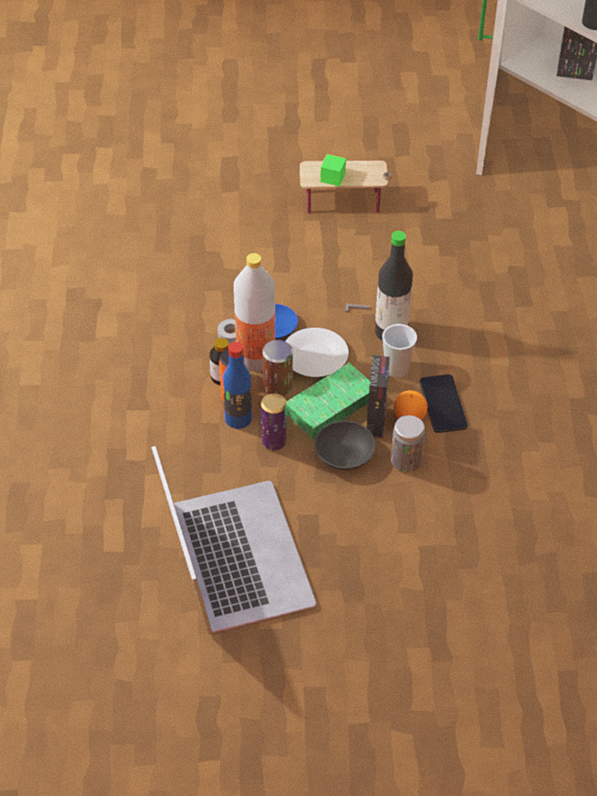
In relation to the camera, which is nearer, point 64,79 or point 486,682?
point 486,682

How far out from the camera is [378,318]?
3457 mm

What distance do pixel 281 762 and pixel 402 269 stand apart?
1117mm

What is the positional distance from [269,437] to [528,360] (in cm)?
64.2

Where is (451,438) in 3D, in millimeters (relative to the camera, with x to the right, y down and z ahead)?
(331, 87, 3311)

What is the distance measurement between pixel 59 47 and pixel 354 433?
1580 mm

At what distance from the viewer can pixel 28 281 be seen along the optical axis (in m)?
3.611

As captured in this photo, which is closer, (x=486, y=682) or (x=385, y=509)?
(x=486, y=682)

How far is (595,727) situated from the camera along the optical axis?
112.58 inches

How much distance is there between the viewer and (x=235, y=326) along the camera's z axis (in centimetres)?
350.3

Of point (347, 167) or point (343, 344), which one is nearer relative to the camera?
point (343, 344)

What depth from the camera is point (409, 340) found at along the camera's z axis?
3.396 m

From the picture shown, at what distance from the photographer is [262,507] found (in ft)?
10.402

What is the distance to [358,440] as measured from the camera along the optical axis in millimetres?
3292

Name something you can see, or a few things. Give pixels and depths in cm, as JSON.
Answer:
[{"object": "box", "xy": [378, 395], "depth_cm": 320.3}, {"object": "bottle", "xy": [254, 311], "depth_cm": 328.3}]

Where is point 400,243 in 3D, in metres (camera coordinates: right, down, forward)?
(0.220, -0.332, 3.284)

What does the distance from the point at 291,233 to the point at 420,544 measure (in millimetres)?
958

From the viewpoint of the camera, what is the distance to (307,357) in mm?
3456
